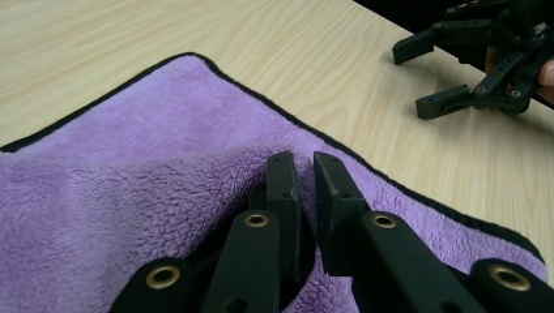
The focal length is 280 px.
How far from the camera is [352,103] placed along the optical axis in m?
0.245

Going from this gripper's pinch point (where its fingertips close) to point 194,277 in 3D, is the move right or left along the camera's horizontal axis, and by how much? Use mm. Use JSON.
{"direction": "left", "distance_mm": 26}

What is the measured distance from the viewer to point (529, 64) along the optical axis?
0.730ft

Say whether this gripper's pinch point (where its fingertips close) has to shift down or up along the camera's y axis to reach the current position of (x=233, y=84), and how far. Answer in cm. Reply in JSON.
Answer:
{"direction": "up", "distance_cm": 6.1}

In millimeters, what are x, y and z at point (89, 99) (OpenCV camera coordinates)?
(-118, -36, 178)

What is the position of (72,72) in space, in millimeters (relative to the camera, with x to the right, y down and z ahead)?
(-136, -56, 188)

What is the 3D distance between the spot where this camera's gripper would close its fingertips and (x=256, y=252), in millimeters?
57

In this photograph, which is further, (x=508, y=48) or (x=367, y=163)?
(x=508, y=48)

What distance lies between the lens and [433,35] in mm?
284

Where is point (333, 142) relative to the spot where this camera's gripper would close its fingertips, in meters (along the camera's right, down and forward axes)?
(0.031, -0.016, 0.090)

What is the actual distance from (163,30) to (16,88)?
11.4 centimetres

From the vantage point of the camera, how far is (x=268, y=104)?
8.26 inches

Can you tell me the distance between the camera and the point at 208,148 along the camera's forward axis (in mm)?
178

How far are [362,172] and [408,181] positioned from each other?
0.041m

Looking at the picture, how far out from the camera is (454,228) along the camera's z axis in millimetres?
181

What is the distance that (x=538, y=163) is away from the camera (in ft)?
0.872

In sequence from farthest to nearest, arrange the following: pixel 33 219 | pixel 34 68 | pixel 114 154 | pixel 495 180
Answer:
pixel 495 180 > pixel 34 68 > pixel 114 154 > pixel 33 219

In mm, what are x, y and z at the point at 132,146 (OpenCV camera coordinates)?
(-83, -5, 164)

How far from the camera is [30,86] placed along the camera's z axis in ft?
0.569

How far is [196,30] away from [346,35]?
0.550 feet

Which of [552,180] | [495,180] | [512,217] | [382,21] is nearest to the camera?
[512,217]

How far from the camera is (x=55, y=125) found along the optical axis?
6.37 inches

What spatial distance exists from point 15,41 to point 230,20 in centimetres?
16.7

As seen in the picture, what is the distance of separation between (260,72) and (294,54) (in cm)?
5.1

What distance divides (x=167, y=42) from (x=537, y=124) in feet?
1.280

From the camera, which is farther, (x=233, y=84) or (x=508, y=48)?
(x=508, y=48)

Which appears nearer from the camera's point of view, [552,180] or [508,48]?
[508,48]
